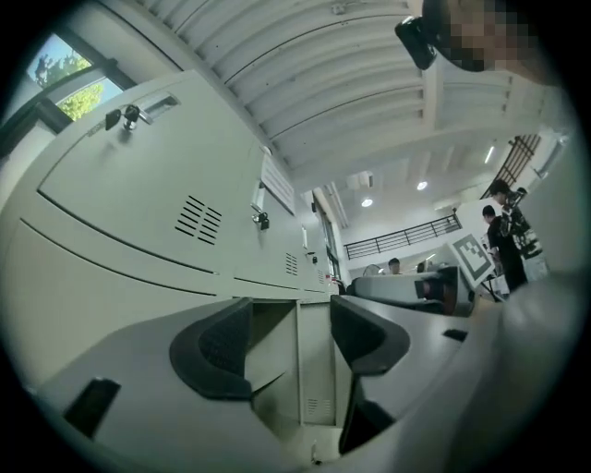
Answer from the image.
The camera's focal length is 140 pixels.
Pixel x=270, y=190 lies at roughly 41cm from the camera.
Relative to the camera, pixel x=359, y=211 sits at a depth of 635cm.
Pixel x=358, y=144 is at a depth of 135cm.
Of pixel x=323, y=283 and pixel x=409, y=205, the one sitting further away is pixel x=409, y=205.
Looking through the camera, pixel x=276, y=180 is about 47cm away.
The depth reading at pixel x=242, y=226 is 27cm.
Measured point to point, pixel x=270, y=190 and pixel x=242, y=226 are 18cm apart.
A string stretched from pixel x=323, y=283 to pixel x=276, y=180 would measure 51cm.
